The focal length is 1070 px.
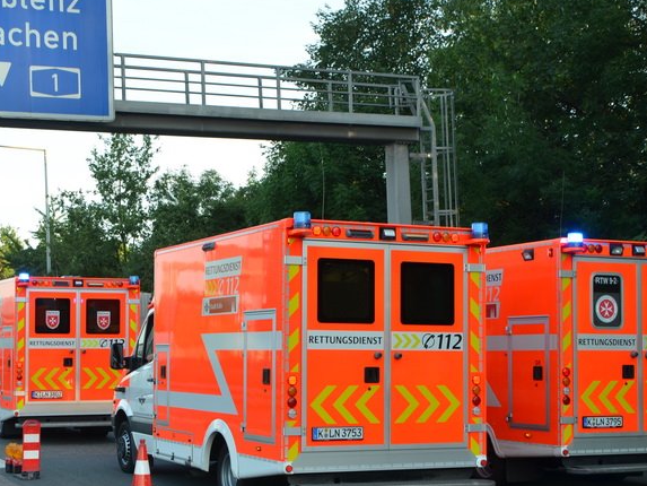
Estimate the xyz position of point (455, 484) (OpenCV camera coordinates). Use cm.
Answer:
(123, 224, 1000)

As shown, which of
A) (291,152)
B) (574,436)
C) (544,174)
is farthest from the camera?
(291,152)

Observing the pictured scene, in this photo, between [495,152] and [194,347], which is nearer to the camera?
[194,347]

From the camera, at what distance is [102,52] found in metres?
18.6

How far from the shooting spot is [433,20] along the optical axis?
41.9m

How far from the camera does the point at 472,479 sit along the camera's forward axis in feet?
33.8

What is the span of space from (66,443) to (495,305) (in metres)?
8.75

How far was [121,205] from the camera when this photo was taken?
151 feet

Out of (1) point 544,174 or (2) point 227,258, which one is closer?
(2) point 227,258

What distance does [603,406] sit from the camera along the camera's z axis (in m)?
11.5

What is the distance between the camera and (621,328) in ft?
38.6

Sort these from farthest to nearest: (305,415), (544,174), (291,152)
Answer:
(291,152)
(544,174)
(305,415)

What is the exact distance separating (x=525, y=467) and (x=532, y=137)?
14.1m

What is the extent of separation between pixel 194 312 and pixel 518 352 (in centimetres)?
360

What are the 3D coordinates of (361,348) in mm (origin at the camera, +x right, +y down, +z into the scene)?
(351, 972, 9889)

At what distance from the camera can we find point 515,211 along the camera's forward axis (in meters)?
27.2

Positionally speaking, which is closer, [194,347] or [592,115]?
[194,347]

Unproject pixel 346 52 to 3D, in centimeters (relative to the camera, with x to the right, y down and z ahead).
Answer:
(82, -709, 4066)

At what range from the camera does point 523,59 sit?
26.0m

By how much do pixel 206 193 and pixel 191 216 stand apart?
2856 millimetres

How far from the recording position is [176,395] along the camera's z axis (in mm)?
11763

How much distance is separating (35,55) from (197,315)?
27.8 ft

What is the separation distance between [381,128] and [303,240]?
1218 centimetres
